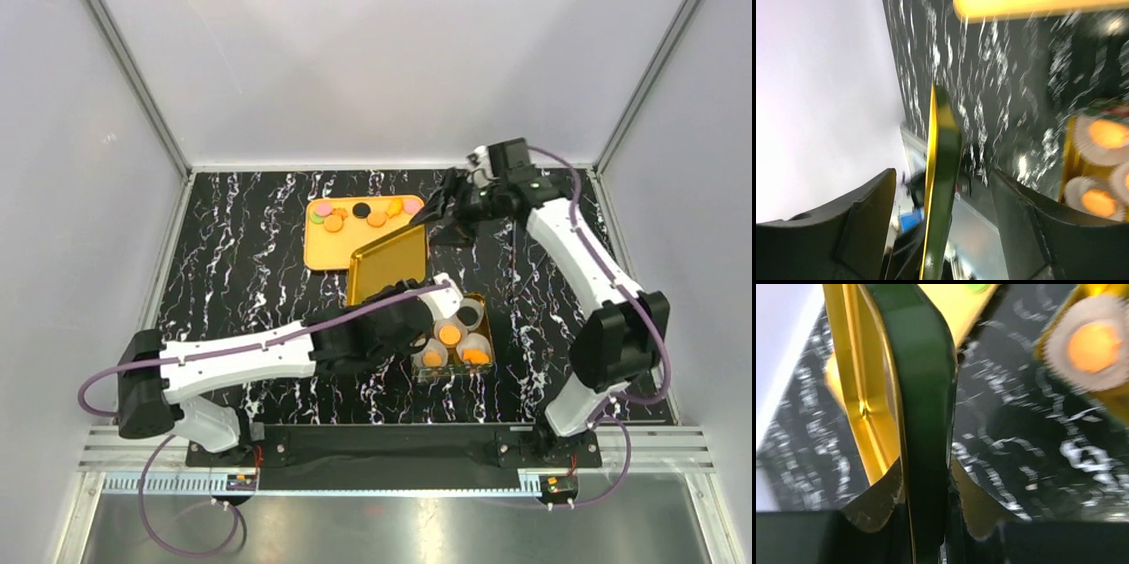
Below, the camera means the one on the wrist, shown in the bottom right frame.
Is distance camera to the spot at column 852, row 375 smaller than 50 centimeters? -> Yep
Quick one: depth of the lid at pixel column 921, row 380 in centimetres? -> 7.1
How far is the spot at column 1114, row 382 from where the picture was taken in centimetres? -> 27.5
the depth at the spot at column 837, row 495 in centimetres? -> 56.5
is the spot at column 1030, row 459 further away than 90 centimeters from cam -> Nope
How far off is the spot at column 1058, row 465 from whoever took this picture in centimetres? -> 32.9
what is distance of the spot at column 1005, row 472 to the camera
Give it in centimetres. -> 36.6
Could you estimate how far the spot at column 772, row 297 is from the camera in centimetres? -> 58.4
